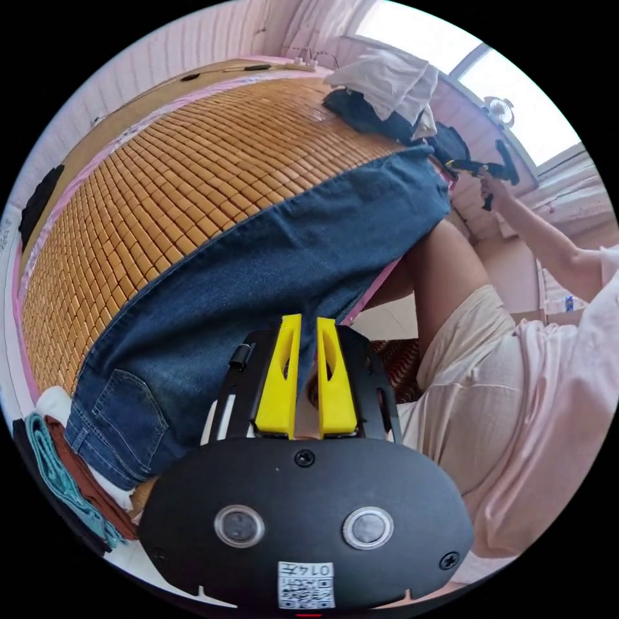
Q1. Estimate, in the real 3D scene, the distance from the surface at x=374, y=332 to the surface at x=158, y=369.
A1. 90 cm.

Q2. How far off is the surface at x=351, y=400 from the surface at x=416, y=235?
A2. 43 cm.

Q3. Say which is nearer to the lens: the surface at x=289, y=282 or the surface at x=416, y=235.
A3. The surface at x=289, y=282.

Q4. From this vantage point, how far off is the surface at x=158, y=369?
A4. 19 cm.

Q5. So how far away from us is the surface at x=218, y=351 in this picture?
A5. 22 cm.

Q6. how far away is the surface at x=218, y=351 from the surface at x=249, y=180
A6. 33 cm.

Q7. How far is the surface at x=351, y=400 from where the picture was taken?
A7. 7 cm.

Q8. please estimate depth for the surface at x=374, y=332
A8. 92 cm.

